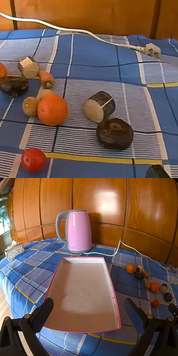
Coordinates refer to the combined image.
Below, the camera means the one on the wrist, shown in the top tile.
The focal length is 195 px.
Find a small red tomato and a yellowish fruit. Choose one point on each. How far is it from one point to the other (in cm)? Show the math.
Small red tomato: at (34, 160), depth ≈ 18.9 cm
Yellowish fruit: at (30, 106), depth ≈ 25.1 cm
Gap in the image plane ≈ 5.6 cm
Depth gap = 25.1 - 18.9 = 6.2 cm
Total distance = √(gap in the image plane² + depth gap²) = √(5.6² + 6.2²) = 8.4 cm
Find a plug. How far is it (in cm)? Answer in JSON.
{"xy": [152, 51], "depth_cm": 37.4}
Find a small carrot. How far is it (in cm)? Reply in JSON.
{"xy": [47, 78], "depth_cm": 30.3}
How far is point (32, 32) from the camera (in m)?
0.461
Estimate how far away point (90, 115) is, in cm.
25.4
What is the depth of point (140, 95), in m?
0.295
